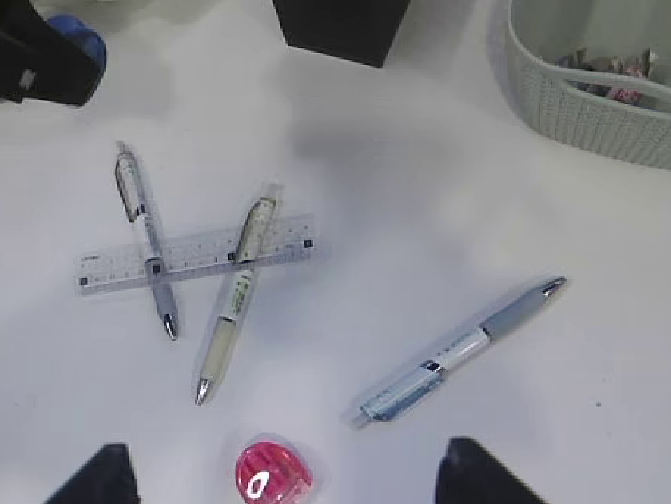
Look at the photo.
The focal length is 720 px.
Should you shift left or right to be lined up with the ruler at (207, 253)?
Left
The pink sharpener within 50 centimetres of the fingers' ends? (Y/N)
Y
By how much should the gripper move forward to bring its tips level with the ruler at (207, 253)?
About 34 centimetres
